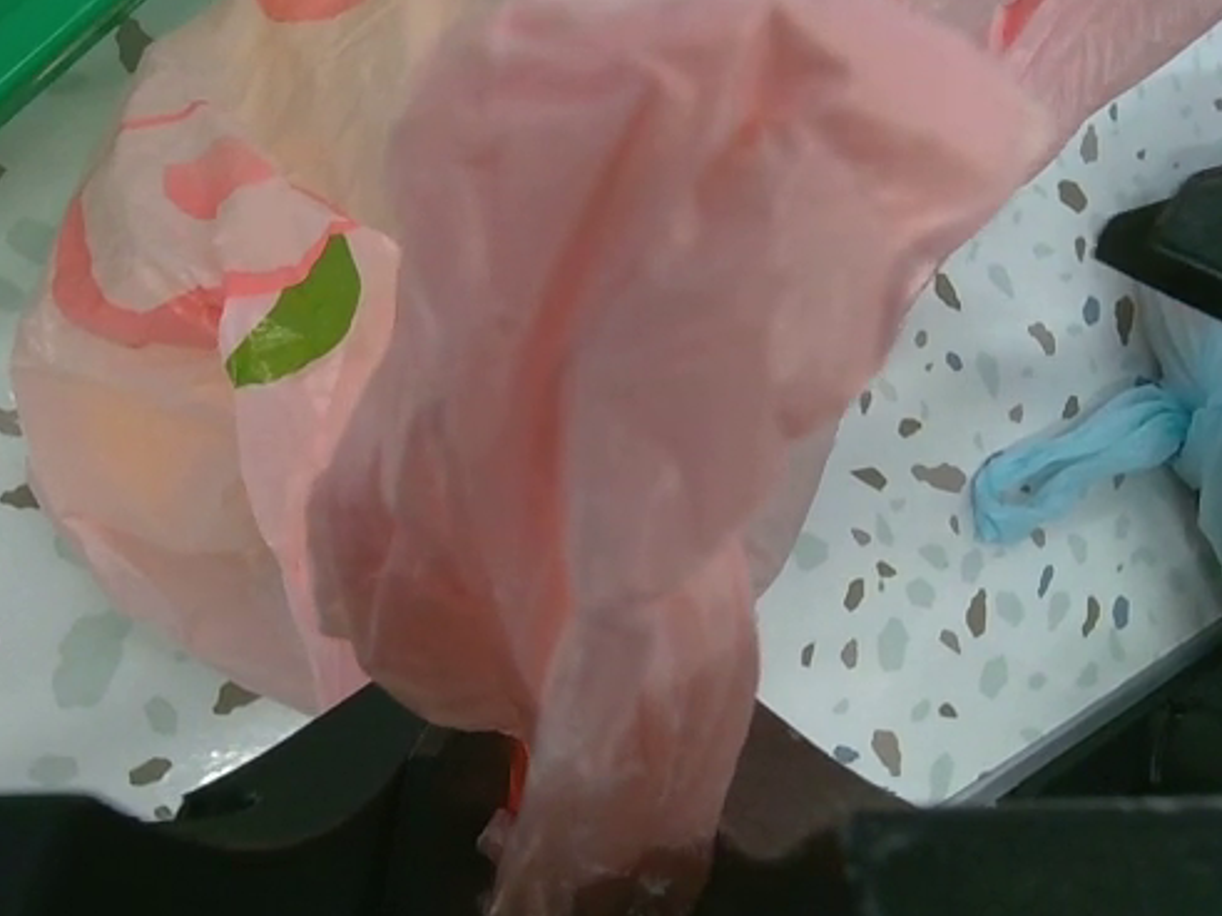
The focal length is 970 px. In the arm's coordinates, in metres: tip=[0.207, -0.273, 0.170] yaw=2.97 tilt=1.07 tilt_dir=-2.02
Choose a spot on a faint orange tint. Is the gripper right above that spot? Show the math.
Faint orange tint: at (125, 439)
Spot straight below the gripper: (345, 606)
Error right in the picture ≈ -0.063 m
Error up in the picture ≈ 0.039 m
Picture right, in the arm's axes = (cos(yaw), sin(yaw)) = (cos(2.97), sin(2.97)) = (-0.985, 0.171)
Picture up, in the arm's axes = (-sin(yaw), cos(yaw)) = (-0.171, -0.985)
Move = error right * picture right + error up * picture up = -0.063 * (-0.985, 0.171) + 0.039 * (-0.171, -0.985) = (0.055, -0.049) m
New position = tip + move = (0.207, -0.273) + (0.055, -0.049) = (0.262, -0.322) m
Length of the move = sqrt(0.055^2 + (-0.049)^2) = 0.074 m
Lined up (within 0.02 m)? 0.074 >= 0.02, so no
